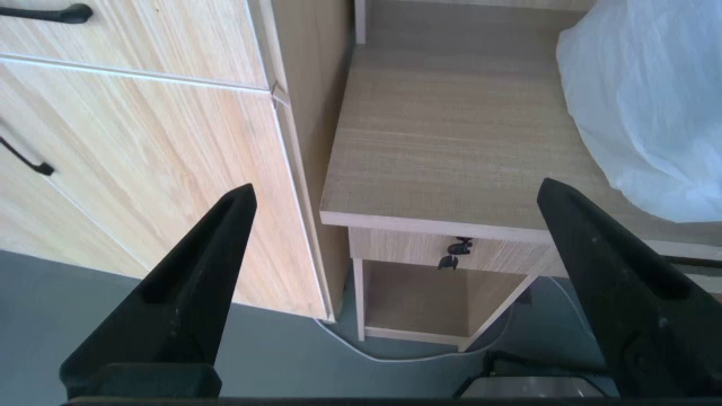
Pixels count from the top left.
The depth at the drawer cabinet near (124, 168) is 20.7 inches.
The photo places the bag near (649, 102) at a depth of 15.2 inches.
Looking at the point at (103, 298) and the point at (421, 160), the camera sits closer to the point at (421, 160).
